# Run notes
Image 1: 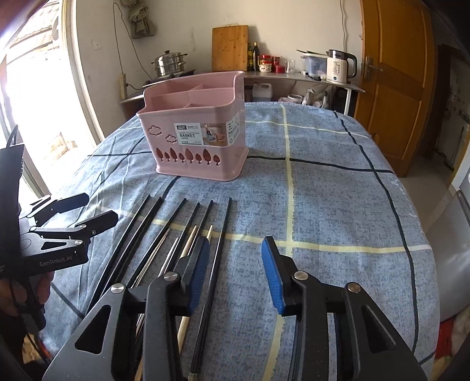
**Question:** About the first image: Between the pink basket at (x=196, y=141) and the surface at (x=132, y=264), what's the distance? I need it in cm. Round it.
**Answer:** 17 cm

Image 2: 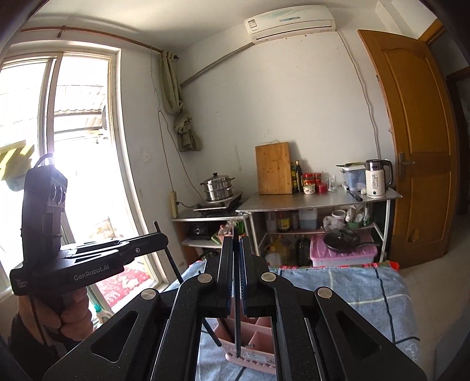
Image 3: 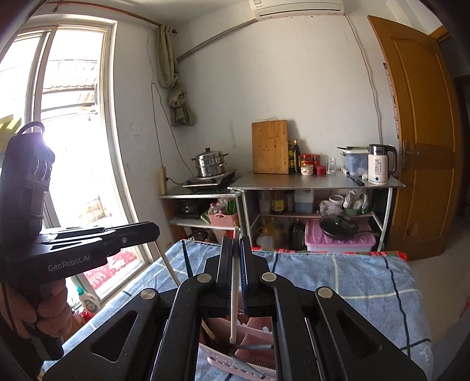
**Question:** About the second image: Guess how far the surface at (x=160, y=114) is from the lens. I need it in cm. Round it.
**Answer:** 146 cm

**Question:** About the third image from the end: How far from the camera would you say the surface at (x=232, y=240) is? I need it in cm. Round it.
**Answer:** 18 cm

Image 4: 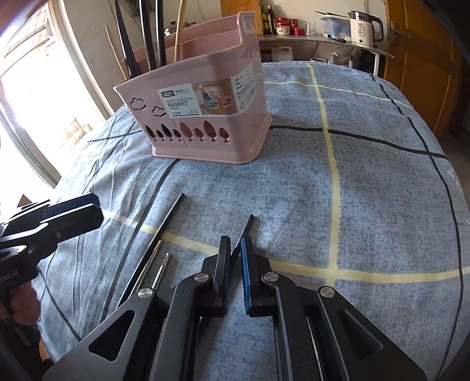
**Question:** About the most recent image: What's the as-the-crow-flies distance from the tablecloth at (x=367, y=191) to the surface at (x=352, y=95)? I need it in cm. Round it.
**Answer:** 21 cm

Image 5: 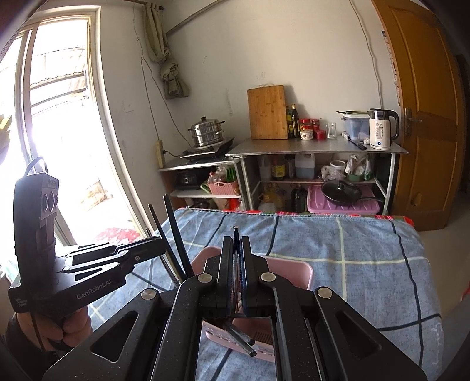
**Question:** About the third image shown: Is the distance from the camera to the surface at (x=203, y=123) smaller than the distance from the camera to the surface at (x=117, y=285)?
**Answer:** no

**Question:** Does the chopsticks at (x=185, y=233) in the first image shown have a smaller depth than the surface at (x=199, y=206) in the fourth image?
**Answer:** no

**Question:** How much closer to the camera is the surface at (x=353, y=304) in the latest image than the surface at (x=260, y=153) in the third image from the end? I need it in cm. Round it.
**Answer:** 125 cm

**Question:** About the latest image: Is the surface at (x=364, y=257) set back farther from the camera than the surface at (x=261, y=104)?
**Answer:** no

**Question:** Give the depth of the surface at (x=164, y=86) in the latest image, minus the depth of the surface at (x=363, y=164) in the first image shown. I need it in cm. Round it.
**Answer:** 110 cm

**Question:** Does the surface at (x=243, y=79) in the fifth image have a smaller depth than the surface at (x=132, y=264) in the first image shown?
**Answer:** no

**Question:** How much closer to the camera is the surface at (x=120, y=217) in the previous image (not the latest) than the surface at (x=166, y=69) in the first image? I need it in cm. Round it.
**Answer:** 89 cm

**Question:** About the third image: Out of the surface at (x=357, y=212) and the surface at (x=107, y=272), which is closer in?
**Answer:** the surface at (x=357, y=212)

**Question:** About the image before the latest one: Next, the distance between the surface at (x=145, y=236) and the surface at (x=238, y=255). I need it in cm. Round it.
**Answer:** 9 cm

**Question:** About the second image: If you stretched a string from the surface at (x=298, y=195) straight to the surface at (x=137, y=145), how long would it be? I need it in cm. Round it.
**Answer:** 136 cm

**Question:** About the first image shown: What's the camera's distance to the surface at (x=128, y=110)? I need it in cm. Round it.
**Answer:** 124 cm

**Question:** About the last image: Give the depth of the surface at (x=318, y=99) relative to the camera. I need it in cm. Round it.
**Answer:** 113 cm

